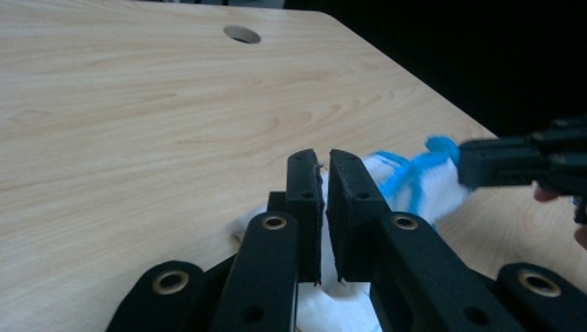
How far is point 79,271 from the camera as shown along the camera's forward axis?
0.486ft

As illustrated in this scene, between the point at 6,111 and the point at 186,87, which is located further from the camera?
the point at 186,87

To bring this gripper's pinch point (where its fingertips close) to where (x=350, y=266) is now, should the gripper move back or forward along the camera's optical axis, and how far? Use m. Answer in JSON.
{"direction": "back", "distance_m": 0.041}

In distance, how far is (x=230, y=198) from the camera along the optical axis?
20.8 centimetres

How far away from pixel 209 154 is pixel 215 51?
16.8 cm

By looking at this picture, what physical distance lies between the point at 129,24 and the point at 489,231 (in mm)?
421

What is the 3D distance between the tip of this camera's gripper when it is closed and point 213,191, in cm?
11.5

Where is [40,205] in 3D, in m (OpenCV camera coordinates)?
(-0.139, 0.022, 0.164)

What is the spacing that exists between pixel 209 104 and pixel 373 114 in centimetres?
19.1

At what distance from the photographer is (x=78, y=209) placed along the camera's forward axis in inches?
6.66

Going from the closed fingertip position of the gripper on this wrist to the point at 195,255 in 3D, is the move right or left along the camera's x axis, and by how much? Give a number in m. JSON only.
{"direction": "left", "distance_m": 0.066}

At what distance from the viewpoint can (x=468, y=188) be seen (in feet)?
0.613

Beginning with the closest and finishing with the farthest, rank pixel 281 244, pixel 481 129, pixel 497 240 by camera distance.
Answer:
pixel 281 244 < pixel 497 240 < pixel 481 129

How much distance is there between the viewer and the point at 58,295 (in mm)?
139

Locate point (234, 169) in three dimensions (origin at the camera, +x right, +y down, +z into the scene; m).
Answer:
(-0.045, 0.002, 0.228)

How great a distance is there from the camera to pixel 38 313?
132mm

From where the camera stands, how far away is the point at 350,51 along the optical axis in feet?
1.569

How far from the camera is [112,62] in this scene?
27.0cm

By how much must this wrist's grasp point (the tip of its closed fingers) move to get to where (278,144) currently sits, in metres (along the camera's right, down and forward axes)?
(-0.022, -0.027, 0.151)

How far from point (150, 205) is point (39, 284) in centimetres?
6.3

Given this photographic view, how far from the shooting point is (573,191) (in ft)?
0.513

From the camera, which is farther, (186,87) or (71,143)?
(186,87)

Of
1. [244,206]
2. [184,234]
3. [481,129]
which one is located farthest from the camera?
[481,129]

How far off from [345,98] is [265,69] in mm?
101

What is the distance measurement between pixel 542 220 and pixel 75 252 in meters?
0.405

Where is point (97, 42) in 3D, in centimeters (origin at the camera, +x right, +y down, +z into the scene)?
(-18.8, -11.9, 28.5)

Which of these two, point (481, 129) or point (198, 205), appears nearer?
point (198, 205)
